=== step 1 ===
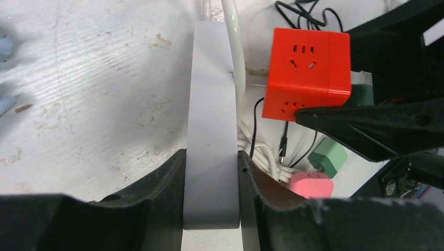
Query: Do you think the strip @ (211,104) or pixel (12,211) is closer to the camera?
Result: Pixel (12,211).
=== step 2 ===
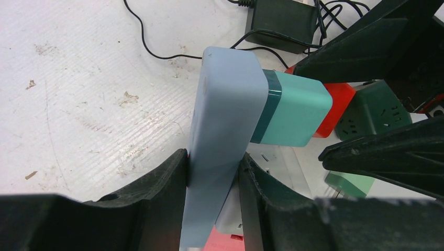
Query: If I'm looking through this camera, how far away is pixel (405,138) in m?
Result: 0.104m.
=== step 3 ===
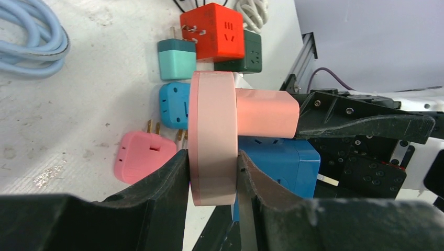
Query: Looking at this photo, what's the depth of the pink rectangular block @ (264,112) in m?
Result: 0.150m.
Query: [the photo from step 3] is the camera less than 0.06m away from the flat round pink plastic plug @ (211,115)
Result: Nope.
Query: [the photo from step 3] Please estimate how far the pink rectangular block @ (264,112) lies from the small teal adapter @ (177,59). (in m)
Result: 0.152m.
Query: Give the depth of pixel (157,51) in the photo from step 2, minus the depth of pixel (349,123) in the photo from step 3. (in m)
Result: 0.062m.
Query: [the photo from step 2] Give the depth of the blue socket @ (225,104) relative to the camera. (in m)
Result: 0.099m.
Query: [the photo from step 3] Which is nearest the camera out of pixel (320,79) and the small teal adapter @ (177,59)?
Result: The small teal adapter @ (177,59).
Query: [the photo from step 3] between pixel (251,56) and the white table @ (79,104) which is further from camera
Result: Pixel (251,56).
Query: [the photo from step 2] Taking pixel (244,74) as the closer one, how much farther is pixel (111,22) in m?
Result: 0.139m.
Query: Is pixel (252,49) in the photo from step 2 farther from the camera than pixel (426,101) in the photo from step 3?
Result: Nope.
